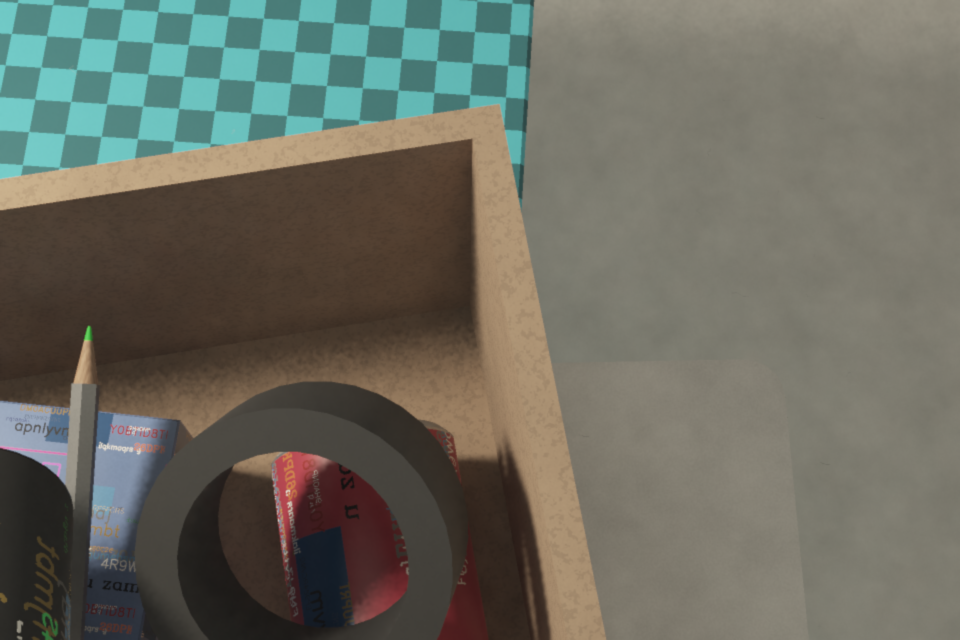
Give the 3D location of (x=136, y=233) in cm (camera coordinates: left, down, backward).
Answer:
(12.1, -3.0, -49.7)

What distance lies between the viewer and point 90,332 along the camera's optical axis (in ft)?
1.651

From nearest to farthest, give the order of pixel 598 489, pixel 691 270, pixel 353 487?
pixel 353 487 < pixel 598 489 < pixel 691 270

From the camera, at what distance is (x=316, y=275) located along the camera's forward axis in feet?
1.852

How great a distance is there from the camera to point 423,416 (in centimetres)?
61.4

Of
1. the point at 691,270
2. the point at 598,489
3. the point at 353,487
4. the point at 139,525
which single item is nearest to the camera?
the point at 139,525

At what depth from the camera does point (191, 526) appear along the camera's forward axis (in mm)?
471

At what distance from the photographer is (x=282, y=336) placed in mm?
625

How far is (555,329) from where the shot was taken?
1.274 metres

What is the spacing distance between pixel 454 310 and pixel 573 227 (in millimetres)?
688

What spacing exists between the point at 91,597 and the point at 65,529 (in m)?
0.062

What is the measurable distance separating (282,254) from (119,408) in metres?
0.127

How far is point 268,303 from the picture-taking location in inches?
23.01

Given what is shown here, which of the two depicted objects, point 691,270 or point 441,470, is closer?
point 441,470

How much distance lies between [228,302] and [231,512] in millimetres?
92

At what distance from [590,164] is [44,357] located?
800 millimetres

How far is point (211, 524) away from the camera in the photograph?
1.634 feet

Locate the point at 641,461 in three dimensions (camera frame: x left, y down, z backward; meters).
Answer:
(-0.070, 0.061, -0.611)

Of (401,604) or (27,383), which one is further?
(27,383)

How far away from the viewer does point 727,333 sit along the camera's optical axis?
4.181 feet

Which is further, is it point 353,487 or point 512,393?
point 353,487

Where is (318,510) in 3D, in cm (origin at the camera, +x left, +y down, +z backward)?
(6.1, 7.1, -53.0)

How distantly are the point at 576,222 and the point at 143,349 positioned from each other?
0.743 m
